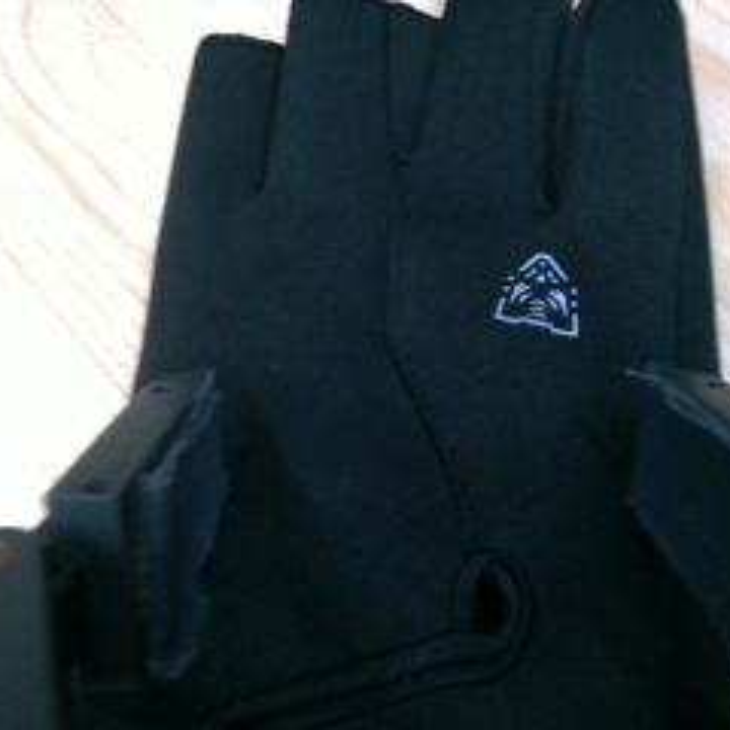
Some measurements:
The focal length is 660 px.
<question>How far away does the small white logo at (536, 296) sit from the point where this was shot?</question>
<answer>~101 mm.</answer>
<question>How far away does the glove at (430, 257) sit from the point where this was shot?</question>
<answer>~104 mm.</answer>
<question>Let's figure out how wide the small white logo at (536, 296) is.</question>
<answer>~11 mm.</answer>
